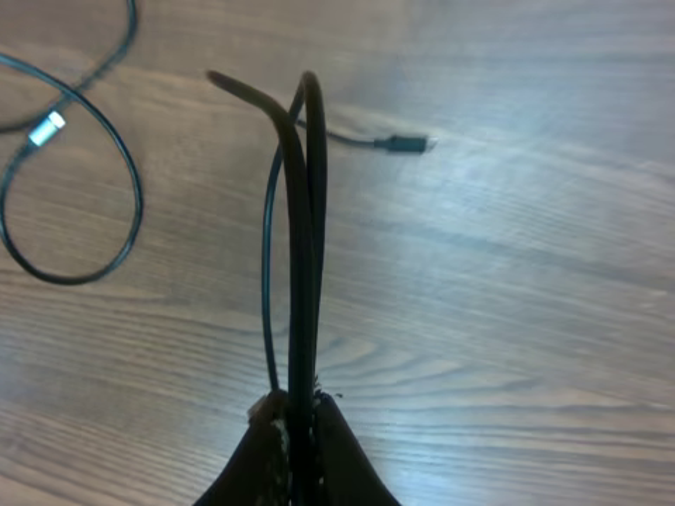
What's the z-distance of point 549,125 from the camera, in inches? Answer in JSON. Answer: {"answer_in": 12.2}
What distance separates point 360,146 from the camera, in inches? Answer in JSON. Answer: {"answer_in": 12.5}
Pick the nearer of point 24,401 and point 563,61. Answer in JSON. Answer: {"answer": "point 563,61"}
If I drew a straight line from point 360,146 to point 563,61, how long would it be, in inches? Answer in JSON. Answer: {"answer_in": 5.5}
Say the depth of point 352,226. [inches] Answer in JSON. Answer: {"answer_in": 12.8}
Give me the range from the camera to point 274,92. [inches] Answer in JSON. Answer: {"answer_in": 12.4}
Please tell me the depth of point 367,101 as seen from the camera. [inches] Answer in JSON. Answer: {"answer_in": 12.3}
